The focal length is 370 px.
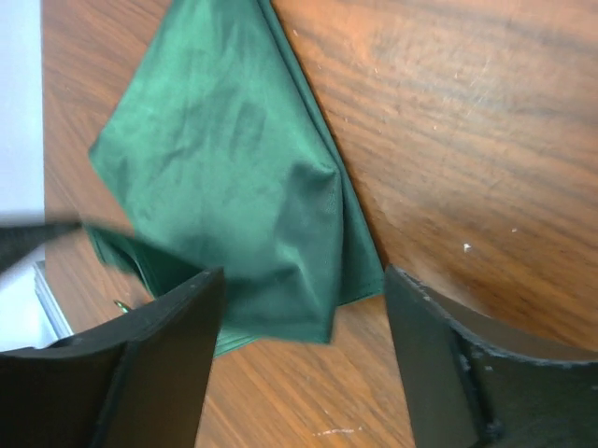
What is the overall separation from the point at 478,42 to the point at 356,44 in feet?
0.188

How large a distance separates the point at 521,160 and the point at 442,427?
0.102 m

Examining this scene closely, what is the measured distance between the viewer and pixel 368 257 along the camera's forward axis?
0.185m

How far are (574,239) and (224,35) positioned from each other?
21.3 centimetres

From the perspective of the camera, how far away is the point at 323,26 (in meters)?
0.184

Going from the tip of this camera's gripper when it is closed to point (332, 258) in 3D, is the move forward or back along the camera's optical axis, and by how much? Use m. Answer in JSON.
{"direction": "forward", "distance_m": 0.045}

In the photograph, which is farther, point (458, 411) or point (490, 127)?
point (490, 127)

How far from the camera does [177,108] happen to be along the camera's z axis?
277 mm

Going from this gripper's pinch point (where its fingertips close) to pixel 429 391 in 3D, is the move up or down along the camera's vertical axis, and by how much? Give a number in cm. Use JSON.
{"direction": "down", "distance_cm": 2.3}

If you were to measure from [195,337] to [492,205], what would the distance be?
120 mm

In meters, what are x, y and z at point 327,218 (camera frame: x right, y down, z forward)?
(0.011, -0.006, 0.195)

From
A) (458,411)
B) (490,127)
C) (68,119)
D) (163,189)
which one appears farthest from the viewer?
(68,119)

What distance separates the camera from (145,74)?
0.293 metres

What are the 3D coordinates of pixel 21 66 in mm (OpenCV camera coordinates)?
(-387, -222, 495)

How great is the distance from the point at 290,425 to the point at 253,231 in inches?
5.43

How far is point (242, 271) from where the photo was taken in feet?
0.844

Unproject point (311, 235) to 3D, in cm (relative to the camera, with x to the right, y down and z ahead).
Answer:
(0.3, 0.3, 20.5)

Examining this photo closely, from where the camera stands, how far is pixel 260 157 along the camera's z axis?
0.228 m

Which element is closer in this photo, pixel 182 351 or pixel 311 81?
pixel 182 351

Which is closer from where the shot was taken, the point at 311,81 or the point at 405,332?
the point at 405,332

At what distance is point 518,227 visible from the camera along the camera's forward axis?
14.1cm

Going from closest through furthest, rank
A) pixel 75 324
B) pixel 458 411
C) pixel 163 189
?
pixel 458 411 < pixel 163 189 < pixel 75 324

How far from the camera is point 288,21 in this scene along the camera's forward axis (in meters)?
0.199

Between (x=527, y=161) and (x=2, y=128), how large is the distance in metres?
0.657

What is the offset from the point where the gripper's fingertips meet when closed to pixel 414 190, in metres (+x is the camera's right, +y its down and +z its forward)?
(0.050, -0.036, 0.017)

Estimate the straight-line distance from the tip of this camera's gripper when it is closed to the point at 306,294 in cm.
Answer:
6.8

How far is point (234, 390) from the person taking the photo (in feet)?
0.972
